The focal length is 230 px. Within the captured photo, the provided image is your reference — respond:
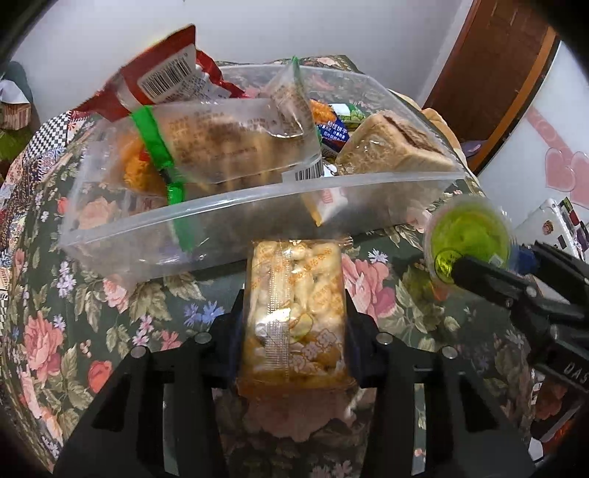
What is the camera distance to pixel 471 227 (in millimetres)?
93

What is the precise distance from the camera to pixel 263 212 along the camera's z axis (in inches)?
3.90

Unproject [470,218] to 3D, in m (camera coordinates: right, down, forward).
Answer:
(0.092, -0.010, 0.092)

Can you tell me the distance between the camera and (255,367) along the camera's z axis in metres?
0.08

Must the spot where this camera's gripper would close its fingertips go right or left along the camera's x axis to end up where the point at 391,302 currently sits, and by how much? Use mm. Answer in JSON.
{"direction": "right", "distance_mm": 65}

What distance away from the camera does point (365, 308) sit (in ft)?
0.44

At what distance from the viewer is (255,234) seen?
0.381 ft

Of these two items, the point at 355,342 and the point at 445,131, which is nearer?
the point at 355,342

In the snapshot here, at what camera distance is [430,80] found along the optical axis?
1.44m

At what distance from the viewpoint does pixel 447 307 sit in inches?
5.51

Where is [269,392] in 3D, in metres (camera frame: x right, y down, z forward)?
(-0.011, 0.064, 0.076)

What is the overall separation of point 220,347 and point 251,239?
0.06 m

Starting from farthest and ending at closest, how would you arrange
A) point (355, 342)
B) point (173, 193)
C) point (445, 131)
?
point (445, 131), point (173, 193), point (355, 342)

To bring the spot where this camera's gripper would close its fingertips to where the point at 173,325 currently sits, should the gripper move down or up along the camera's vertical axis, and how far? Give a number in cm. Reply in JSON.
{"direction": "down", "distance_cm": 1.9}

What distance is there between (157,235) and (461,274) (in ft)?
0.49

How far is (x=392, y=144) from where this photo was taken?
105 millimetres

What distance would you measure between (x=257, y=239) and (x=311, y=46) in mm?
1499

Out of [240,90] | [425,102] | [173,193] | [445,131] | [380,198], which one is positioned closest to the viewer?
[173,193]

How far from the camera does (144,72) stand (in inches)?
3.19

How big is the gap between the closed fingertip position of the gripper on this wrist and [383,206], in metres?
0.08

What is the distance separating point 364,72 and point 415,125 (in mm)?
1661

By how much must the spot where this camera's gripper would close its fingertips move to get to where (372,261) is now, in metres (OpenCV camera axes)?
(0.056, -0.018, 0.027)

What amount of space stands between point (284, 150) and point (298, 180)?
15 millimetres

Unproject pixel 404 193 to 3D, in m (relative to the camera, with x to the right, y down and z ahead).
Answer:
(0.068, -0.028, 0.129)

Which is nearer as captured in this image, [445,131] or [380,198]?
[380,198]

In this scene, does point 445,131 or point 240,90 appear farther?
point 445,131

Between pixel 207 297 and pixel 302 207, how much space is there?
8.1cm
